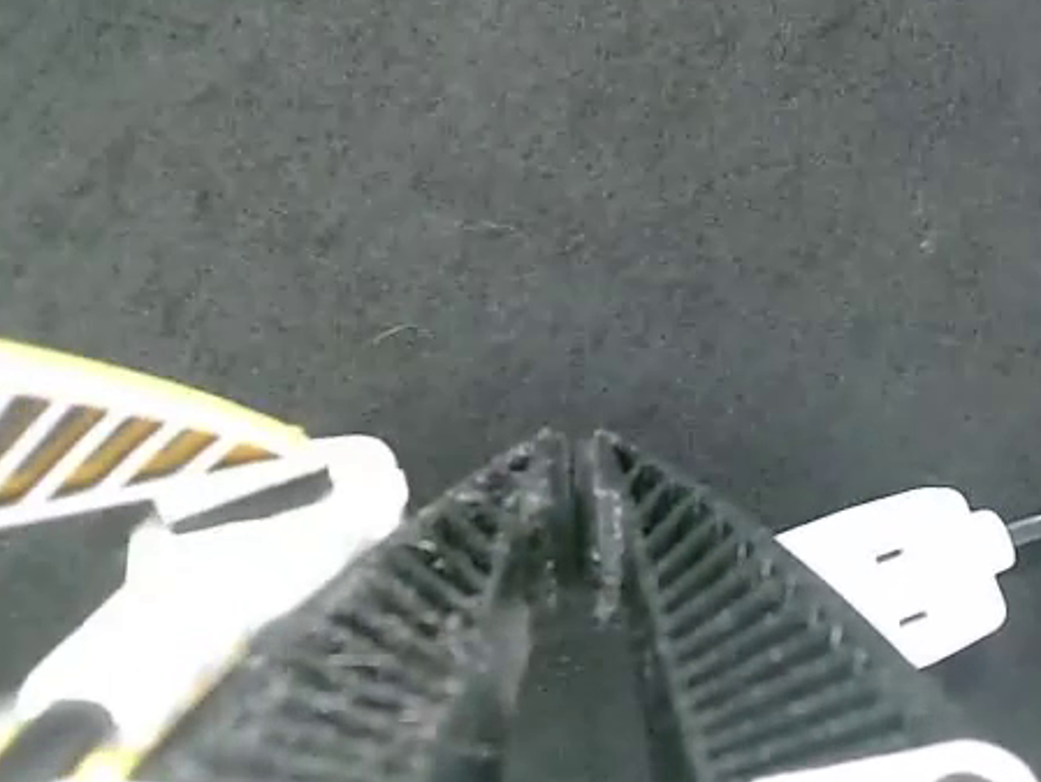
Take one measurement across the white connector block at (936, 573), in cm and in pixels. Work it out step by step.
Physical span ~ 3.4 cm
Edges: (861, 504), (996, 628)
Apparent span = sqrt((996 - 861)**2 + (628 - 504)**2) = 183 px
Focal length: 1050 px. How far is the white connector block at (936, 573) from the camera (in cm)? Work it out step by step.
Distance = focal length * physical span / apparent span = 1050 * 3.4 / 183 = 19.5 cm
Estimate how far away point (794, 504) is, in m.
0.212
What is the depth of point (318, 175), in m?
0.215
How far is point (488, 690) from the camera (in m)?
0.093
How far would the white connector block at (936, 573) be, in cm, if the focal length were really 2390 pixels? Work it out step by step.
Distance = focal length * physical span / apparent span = 2390 * 3.4 / 183 = 44.4 cm
